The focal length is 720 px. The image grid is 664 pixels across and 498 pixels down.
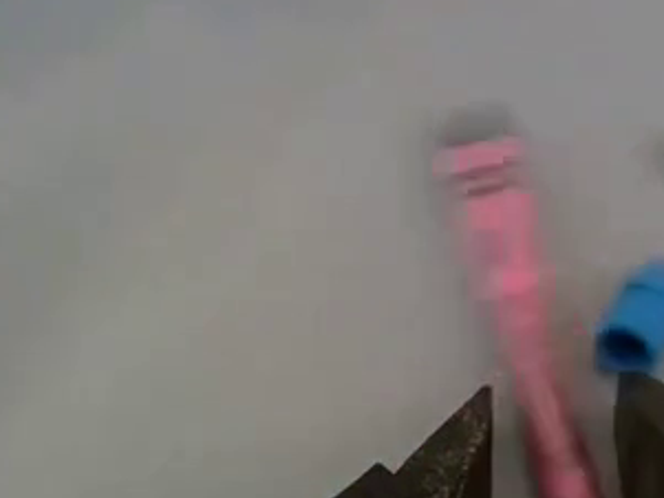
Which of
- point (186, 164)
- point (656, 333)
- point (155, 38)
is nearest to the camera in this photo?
point (656, 333)

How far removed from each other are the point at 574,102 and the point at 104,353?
0.097 meters

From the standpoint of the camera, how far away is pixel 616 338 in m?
0.107

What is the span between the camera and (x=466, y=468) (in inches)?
2.79

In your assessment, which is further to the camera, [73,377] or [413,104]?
[413,104]

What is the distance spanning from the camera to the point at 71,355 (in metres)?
0.119

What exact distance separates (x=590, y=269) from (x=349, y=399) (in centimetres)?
4.6

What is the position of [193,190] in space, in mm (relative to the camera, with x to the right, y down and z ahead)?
(-24, -10, 135)

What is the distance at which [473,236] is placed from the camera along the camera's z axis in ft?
0.405

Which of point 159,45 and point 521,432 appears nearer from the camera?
point 521,432

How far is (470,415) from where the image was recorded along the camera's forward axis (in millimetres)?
85

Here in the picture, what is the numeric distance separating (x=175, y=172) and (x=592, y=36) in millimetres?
90

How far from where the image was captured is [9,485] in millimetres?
108

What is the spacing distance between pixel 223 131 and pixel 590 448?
0.088 meters

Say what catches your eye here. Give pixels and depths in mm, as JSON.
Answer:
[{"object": "pink crayon", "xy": [521, 353], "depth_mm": 109}]

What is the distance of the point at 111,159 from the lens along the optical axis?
141 mm

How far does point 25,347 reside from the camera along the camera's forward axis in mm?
121

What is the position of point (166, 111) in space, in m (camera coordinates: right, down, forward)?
(-0.030, -0.026, 0.147)
